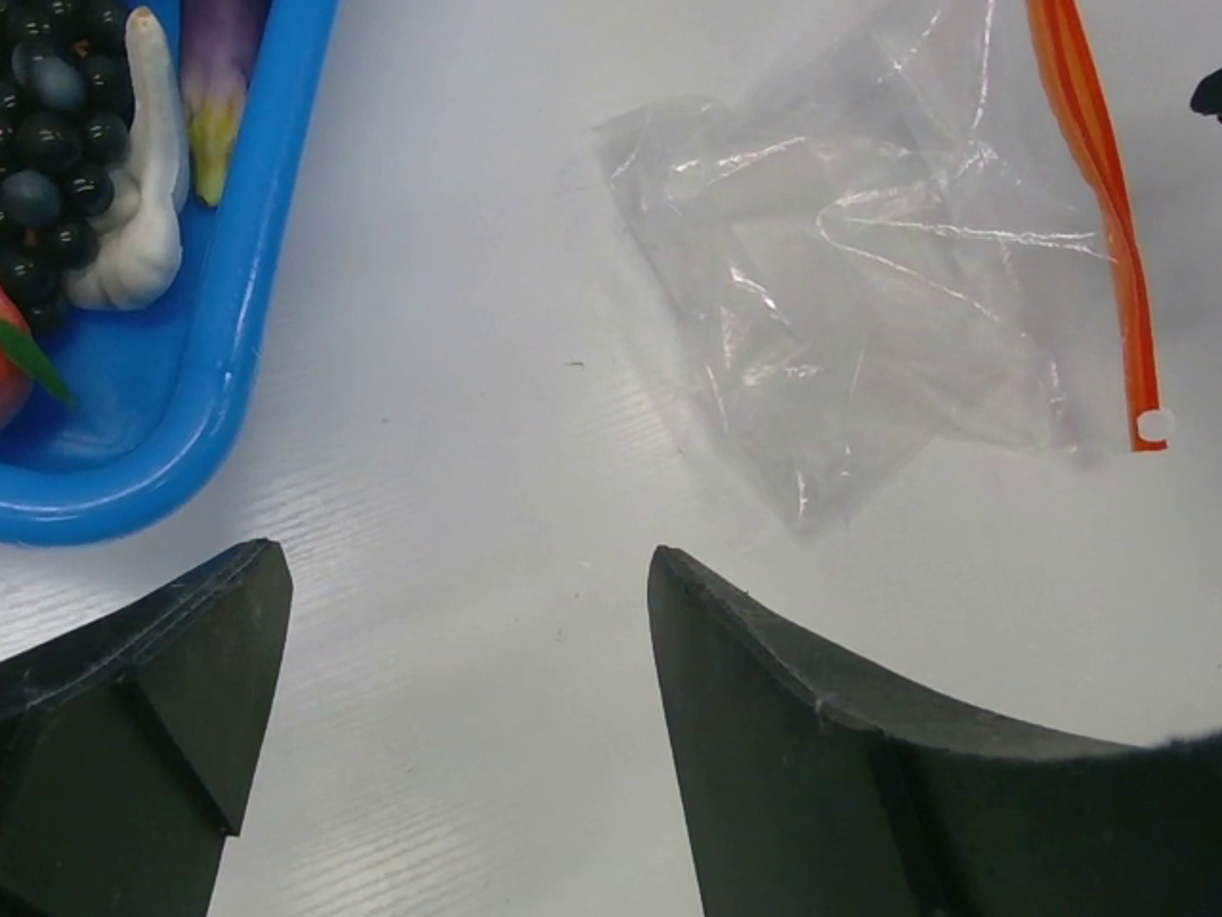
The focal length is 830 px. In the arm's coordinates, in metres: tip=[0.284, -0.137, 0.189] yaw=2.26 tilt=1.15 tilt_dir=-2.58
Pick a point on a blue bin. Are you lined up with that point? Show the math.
Blue bin: pixel (37, 476)
Where the gripper would land, going straight down: (356, 619)
Error right in the image ≈ -0.086 m
Error up in the image ≈ 0.022 m
Image right, in the arm's axes = (cos(yaw), sin(yaw)) = (cos(2.26), sin(2.26)) = (-0.636, 0.772)
Image up, in the arm's axes = (-sin(yaw), cos(yaw)) = (-0.772, -0.636)
Move = error right · image right + error up · image up = -0.086 · (-0.636, 0.772) + 0.022 · (-0.772, -0.636) = (0.038, -0.080) m
New position = tip + move = (0.284, -0.137) + (0.038, -0.080) = (0.322, -0.217) m
Distance to move = √(0.038² + (-0.080)²) = 0.089 m
Lined up (within 0.02 m)? 0.089 ≥ 0.02, so no
